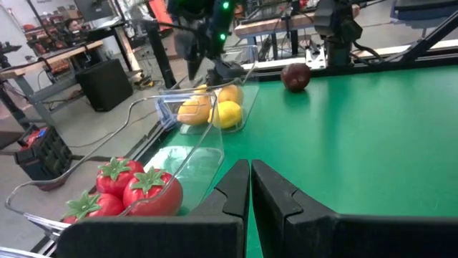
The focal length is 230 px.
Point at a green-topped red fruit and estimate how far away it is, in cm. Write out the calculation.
Pixel: (154, 182)
Edges: (124, 192), (182, 192)
Apparent span = 182 − 124 = 58 px
True span ≈ 7.1 cm
Distance from the camera = focal length × true span / apparent span = 230 × 7.1 / 58 = 28.2 cm
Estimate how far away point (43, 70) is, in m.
3.139
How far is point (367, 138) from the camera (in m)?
0.363
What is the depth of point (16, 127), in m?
3.324
